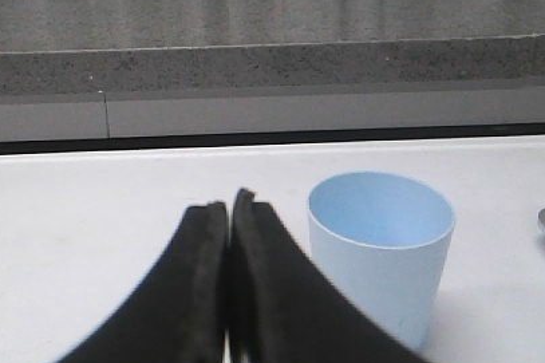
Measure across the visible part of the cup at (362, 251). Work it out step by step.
Physical span ≈ 6.8 cm
Edge pixels: (310, 238), (443, 271)
Apparent span = √((443 - 310)² + (271 - 238)²) = 137 px
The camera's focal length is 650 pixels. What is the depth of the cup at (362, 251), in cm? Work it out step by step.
Distance from the camera = focal length × physical span / apparent span = 650 × 6.8 / 137 = 32.3 cm
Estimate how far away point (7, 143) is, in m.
0.593
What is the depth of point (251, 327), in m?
0.086
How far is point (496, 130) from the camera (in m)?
0.611
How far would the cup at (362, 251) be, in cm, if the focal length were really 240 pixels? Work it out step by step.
Distance from the camera = focal length × physical span / apparent span = 240 × 6.8 / 137 = 11.9 cm
